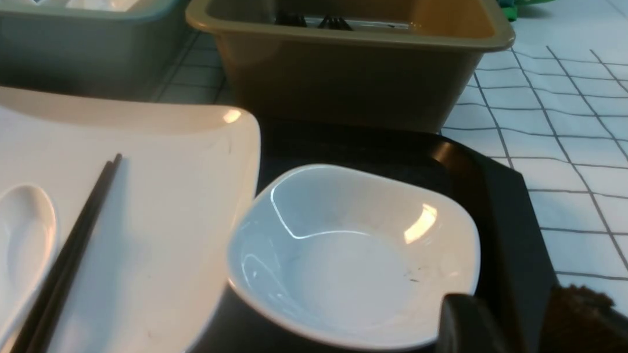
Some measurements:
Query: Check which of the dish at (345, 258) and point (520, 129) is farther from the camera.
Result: Point (520, 129).
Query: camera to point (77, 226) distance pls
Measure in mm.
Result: Around 317 millimeters.
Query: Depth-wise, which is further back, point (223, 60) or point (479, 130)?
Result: Point (479, 130).
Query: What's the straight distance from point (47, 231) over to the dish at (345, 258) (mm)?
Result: Around 176 millimeters.
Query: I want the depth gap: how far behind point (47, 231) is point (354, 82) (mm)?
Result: Around 76 millimeters.
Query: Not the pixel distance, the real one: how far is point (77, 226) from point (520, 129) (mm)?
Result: Around 352 millimeters.
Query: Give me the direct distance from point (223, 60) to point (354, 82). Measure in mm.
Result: Around 96 millimeters.
